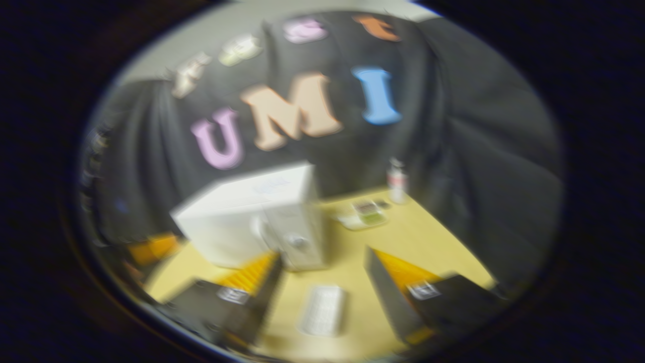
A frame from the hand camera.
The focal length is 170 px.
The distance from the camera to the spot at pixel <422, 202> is seventy-three centimetres.
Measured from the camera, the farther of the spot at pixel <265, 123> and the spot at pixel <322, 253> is the spot at pixel <265, 123>.
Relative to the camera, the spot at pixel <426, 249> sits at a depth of thirty-three centimetres.
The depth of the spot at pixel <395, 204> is fifty-six centimetres.
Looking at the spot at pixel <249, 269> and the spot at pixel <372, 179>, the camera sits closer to the spot at pixel <249, 269>.
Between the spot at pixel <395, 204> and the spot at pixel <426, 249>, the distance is twenty-six centimetres.
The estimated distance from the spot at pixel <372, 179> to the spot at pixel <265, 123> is fifty-three centimetres.
